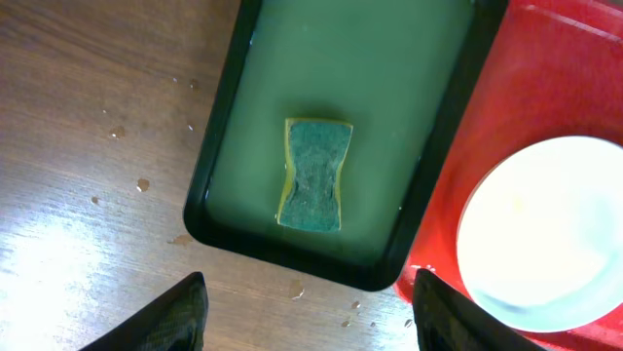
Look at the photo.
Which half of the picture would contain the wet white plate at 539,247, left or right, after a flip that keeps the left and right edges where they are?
right

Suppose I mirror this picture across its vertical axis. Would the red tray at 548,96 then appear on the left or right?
left

